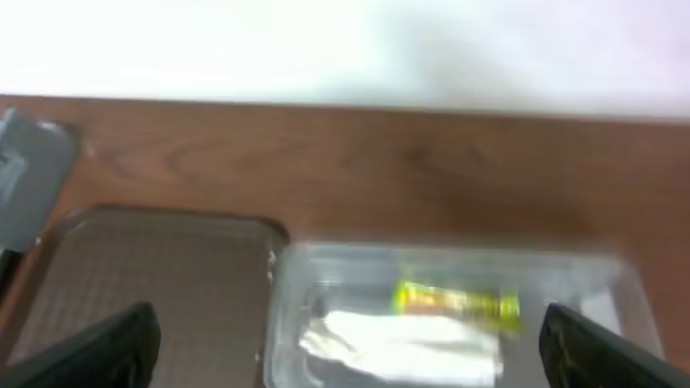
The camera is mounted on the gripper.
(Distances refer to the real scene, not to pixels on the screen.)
distance from the spot at (577,335) to the spot at (4,141) is roughly 566 mm
Looking at the spot at (174,60) and the spot at (23,354), the one further back is the spot at (174,60).
From the spot at (145,277) to the spot at (174,60) it is 277 mm.
